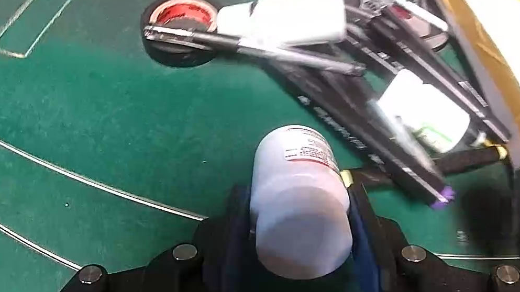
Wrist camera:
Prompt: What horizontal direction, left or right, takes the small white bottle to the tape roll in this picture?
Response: left

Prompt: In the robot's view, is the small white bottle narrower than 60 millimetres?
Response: yes

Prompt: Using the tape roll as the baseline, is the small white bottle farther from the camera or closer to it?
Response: closer

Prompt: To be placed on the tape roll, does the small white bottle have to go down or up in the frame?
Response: up

